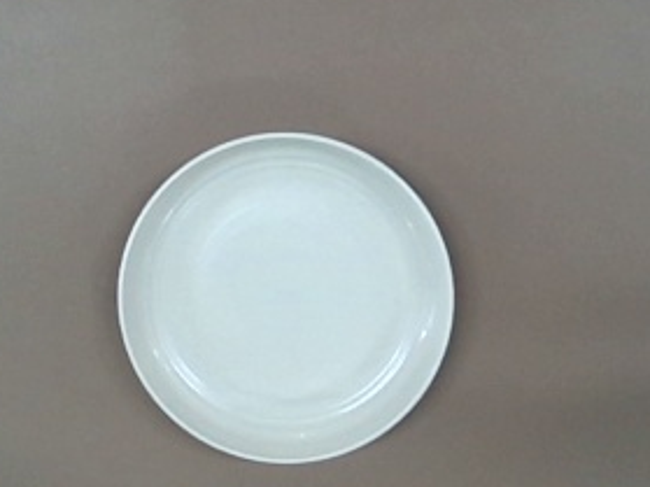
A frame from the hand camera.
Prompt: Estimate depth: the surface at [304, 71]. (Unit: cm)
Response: I'd say 53.7 centimeters.

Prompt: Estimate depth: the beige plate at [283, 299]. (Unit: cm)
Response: I'd say 55.2 centimeters.

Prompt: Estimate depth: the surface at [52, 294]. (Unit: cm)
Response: I'd say 55.9 centimeters.

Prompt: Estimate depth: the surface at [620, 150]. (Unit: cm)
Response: I'd say 54.0 centimeters.

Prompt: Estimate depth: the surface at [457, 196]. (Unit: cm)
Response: I'd say 54.6 centimeters.

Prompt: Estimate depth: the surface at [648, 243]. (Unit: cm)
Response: I'd say 54.7 centimeters.

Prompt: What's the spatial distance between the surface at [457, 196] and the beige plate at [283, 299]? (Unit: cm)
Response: It's about 12.3 centimeters.

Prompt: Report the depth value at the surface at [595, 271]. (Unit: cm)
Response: It's roughly 55.0 centimeters from the lens.

